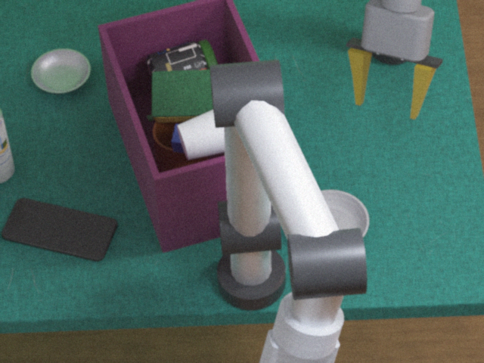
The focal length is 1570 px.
depth from camera for the phone near [60, 229]
(Unit: m)
2.26 metres

What is the depth value of the bowl near [60, 70] (m)?
2.45 metres

Is the sponge near [181, 94] nearer to the point the photo was taken from than pixel [100, 347]? (Y/N)
Y

What is the distance between the camera and pixel [212, 217] (m)?
2.21 metres

